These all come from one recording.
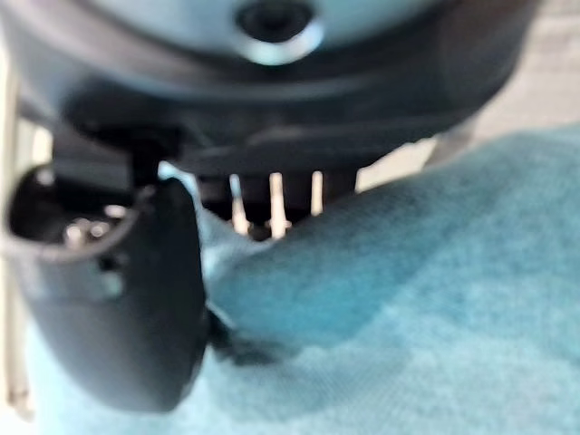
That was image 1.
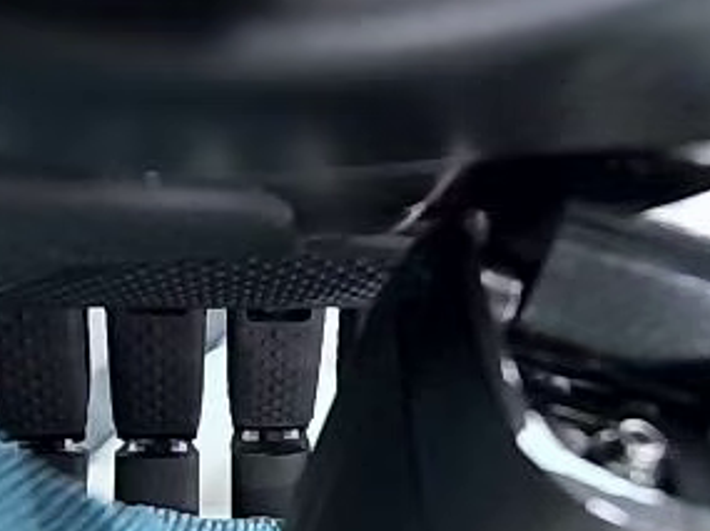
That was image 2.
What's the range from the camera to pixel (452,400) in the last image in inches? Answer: 2.4
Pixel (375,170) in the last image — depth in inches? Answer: 2.5
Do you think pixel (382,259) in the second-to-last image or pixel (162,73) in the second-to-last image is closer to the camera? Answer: pixel (162,73) in the second-to-last image
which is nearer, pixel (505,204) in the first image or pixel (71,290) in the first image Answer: pixel (71,290) in the first image
